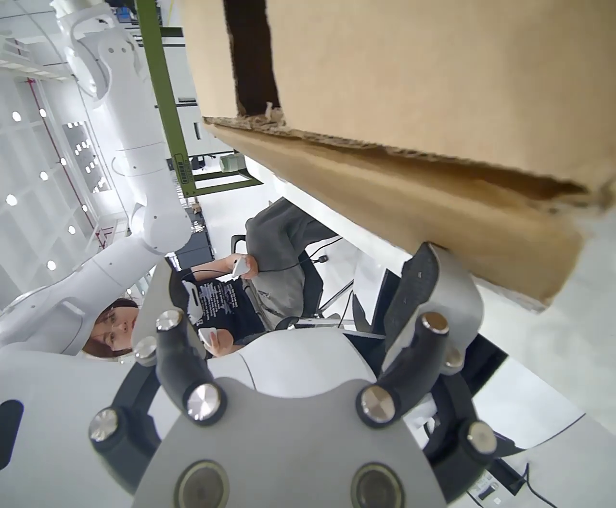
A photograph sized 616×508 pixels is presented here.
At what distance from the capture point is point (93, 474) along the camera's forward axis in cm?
18.9

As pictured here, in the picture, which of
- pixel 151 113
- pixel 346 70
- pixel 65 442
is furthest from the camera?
pixel 151 113

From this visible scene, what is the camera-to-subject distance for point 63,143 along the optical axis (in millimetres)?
4500

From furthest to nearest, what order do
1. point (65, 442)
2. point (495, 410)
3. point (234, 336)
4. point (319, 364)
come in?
1. point (234, 336)
2. point (495, 410)
3. point (319, 364)
4. point (65, 442)

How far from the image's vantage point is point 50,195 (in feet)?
14.370

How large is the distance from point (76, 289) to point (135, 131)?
310mm

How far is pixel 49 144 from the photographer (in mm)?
4348

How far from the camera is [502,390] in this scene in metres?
0.473

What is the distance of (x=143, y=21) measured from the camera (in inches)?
24.43

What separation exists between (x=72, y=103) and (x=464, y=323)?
6.951 metres

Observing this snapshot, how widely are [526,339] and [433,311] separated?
0.191 meters

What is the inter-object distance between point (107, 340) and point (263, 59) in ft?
3.252

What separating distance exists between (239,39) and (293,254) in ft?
2.241

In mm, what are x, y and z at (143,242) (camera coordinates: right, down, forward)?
(-321, -1, 472)

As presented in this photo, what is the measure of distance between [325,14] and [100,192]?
7.020 m

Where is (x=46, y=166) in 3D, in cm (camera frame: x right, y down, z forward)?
(-509.0, -156.1, 432.7)

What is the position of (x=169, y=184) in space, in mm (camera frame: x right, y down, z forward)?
(-262, -119, 465)

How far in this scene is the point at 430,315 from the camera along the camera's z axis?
7.0 cm

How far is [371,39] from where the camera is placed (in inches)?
2.42

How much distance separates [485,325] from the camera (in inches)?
8.11

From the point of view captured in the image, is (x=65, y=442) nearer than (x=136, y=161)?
Yes

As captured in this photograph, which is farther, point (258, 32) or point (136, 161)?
point (136, 161)

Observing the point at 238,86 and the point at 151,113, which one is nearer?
the point at 238,86
